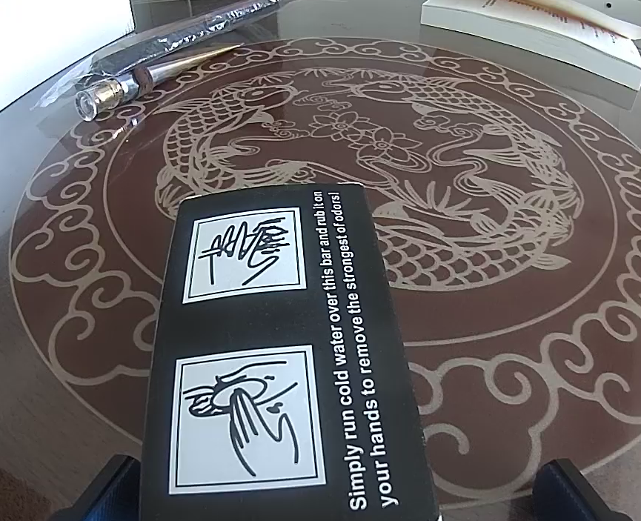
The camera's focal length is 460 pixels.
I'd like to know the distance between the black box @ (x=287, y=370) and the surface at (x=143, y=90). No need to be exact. about 248 mm
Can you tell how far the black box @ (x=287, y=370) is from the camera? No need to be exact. about 92 mm
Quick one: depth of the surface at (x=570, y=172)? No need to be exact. about 205 mm
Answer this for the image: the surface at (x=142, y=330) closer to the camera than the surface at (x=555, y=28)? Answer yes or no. yes
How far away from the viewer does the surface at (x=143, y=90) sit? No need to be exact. about 269 mm
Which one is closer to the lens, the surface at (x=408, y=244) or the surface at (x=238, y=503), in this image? the surface at (x=238, y=503)
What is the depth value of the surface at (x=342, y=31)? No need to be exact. about 354 mm
